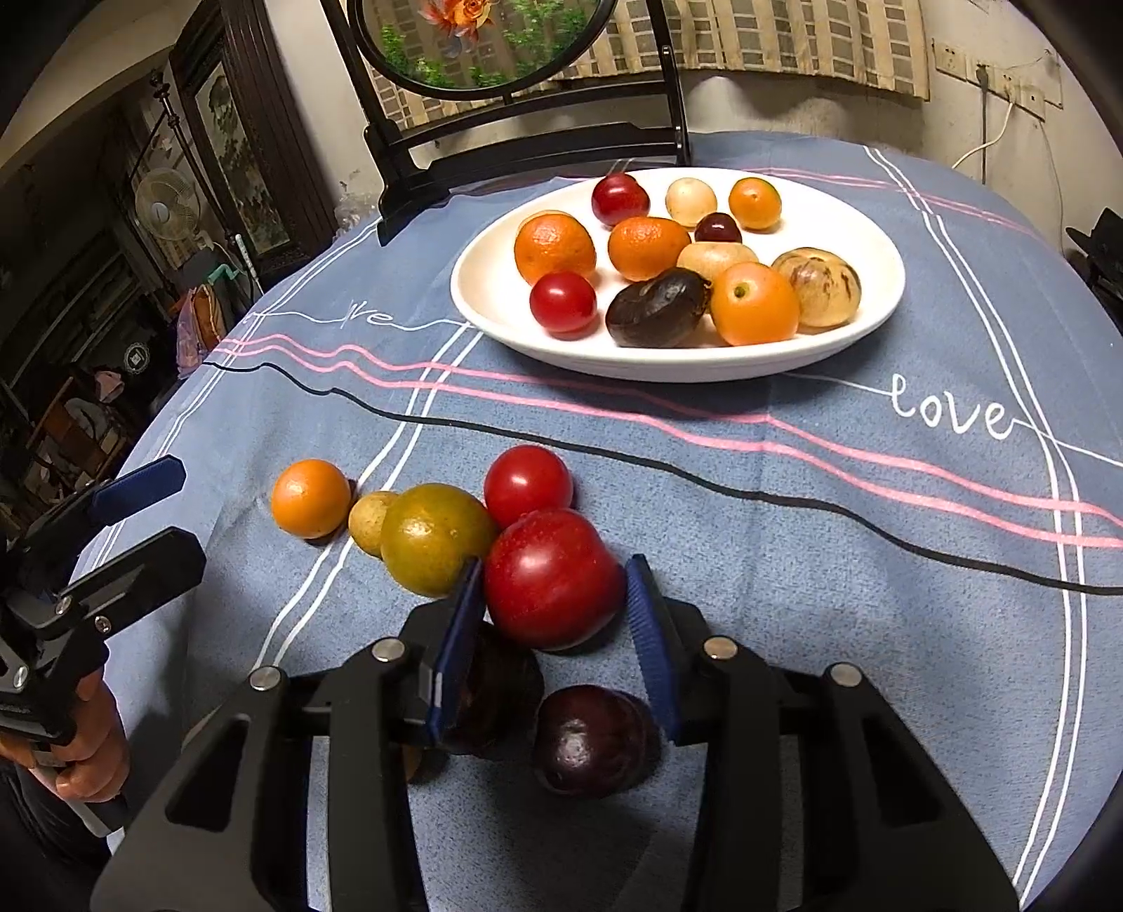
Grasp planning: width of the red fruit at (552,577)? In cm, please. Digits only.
3.6
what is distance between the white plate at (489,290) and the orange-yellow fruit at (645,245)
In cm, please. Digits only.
9.0
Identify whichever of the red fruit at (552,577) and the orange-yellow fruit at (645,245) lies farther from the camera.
orange-yellow fruit
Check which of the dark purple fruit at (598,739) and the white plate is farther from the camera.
white plate
